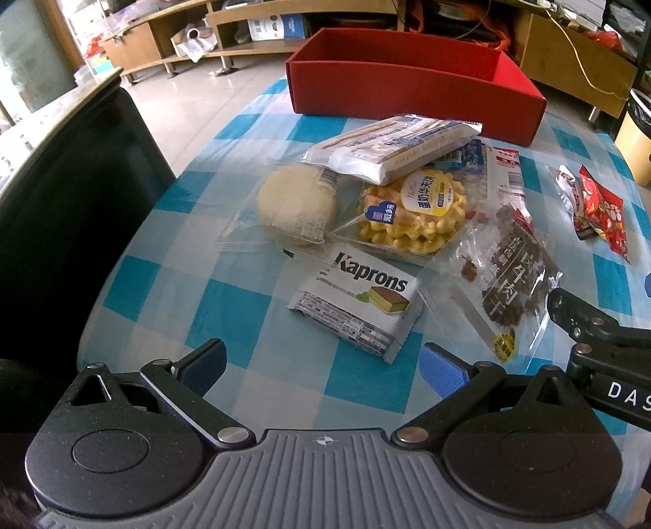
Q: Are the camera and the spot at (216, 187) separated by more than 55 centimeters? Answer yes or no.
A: no
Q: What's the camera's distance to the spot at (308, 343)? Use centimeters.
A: 20.0
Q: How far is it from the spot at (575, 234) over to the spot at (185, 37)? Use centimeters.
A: 147.9
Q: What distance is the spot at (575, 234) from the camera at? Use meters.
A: 0.218
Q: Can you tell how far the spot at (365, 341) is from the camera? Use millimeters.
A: 182
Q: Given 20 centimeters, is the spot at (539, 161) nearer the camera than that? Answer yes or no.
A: no
